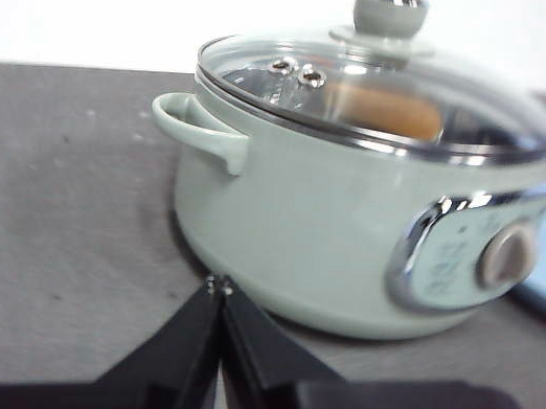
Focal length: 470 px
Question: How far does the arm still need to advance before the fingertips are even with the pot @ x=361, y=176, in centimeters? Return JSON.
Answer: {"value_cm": 11}

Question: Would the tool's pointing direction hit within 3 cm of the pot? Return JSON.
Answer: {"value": false}

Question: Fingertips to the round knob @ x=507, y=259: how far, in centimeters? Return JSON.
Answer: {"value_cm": 19}

